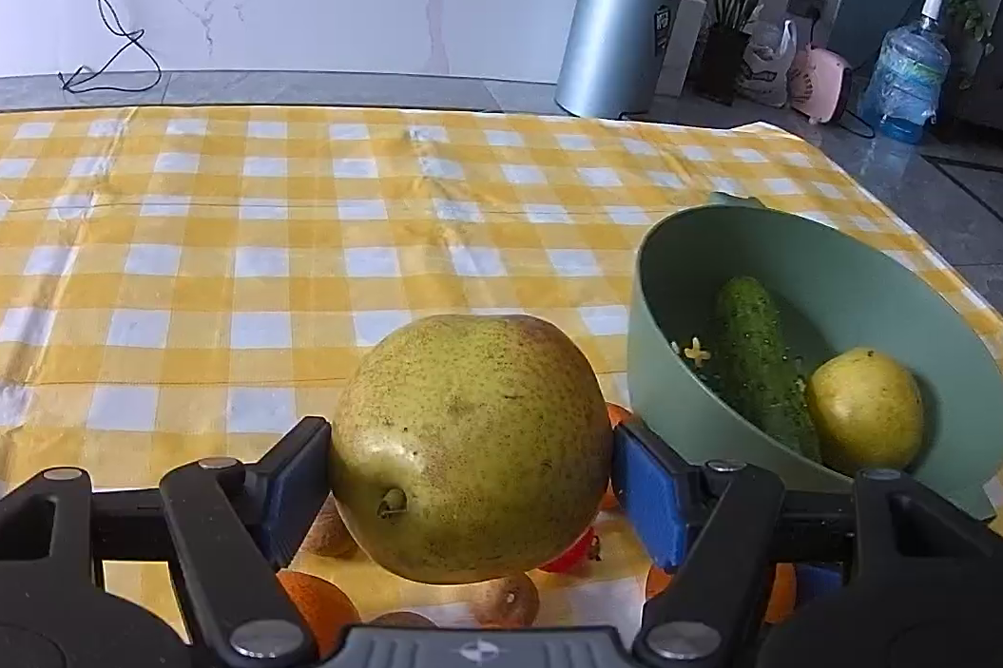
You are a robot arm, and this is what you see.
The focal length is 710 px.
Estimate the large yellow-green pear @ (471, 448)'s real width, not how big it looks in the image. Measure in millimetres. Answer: 53mm wide.
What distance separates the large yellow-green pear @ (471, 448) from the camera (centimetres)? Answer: That's 11.9cm.
